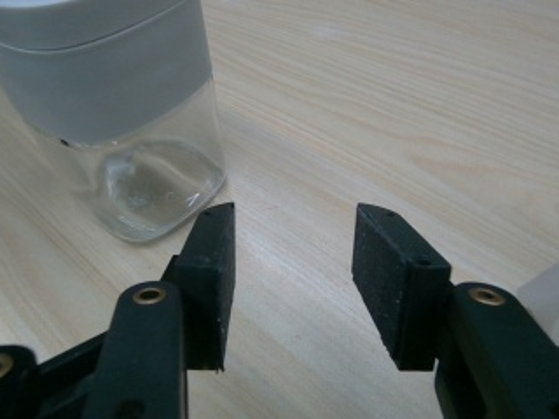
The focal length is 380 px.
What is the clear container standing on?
A light wood-grain surface
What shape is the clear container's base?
The base looks like a square with rounded corners.
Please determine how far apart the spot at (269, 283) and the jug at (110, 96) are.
10.1 centimeters.
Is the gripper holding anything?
No, the gripper is open with nothing between its jaws.
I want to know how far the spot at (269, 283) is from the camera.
17.4 centimeters.
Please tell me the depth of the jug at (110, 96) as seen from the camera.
12.3 centimeters.
